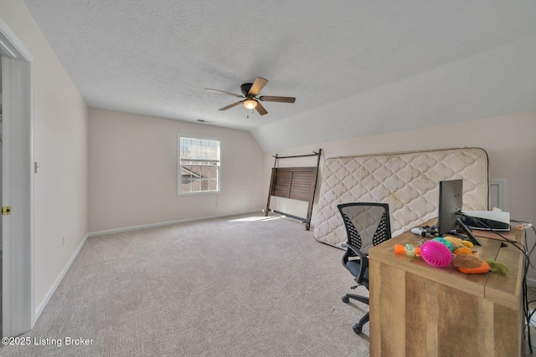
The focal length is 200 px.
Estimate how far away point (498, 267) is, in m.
0.911
